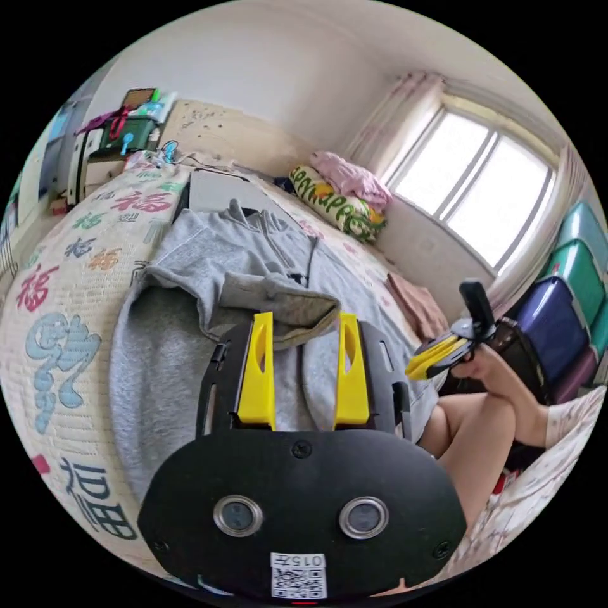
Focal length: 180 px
Is the spot at (270, 160) more in the foreground than the spot at (384, 159)?
(1) Yes
(2) No
(2) No
Is the spot at (249, 241) more in the foreground than the spot at (339, 167)?
(1) Yes
(2) No
(1) Yes
Is the spot at (454, 221) more in the foreground than the spot at (406, 304)?
(1) No
(2) Yes
(1) No
How far from the spot at (384, 159) is the spot at (238, 184)?
(1) 146.9 cm
(2) 31.7 cm
(3) 68.3 cm
(4) 316.2 cm
(1) 146.9 cm
How much is the distance from the spot at (454, 221) to the spot at (249, 241)?
(1) 49.8 cm
(2) 76.2 cm
(3) 178.5 cm
(4) 116.6 cm
(3) 178.5 cm
depth of the spot at (238, 184)
(1) 304.9 cm
(2) 85.8 cm
(3) 161.8 cm
(2) 85.8 cm
